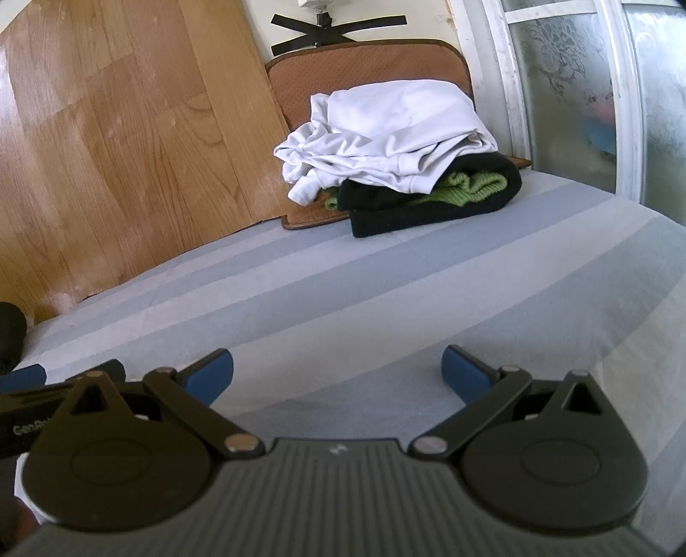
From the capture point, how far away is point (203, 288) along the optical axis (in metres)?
0.294

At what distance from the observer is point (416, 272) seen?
0.722 feet

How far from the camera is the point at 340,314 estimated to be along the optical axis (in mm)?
202

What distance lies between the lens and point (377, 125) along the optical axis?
31.4 centimetres

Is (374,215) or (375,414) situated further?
(374,215)

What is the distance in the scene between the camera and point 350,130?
32.4 centimetres

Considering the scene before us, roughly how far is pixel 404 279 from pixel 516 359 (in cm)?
10.0

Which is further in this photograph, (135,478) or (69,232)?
(69,232)

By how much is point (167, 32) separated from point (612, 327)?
1.932 ft

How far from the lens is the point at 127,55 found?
0.306 meters

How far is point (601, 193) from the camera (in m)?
0.245

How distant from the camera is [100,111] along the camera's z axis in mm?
331

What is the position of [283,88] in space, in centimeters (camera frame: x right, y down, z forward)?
(-8.0, -28.0, 40.0)

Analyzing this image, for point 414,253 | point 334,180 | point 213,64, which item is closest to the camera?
point 414,253

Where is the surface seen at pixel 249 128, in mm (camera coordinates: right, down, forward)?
(-129, -222, 414)

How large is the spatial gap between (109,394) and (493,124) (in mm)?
641

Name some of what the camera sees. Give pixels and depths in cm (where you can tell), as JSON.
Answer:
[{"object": "frosted window", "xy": [600, 86]}, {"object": "crumpled white garment", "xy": [386, 137], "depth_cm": 28.4}, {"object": "black garment", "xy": [433, 206], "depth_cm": 27.6}, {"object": "sheet", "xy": [386, 279], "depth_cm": 22.3}, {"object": "brown mat", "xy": [369, 73], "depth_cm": 41.8}]

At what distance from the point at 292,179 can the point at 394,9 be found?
0.381m
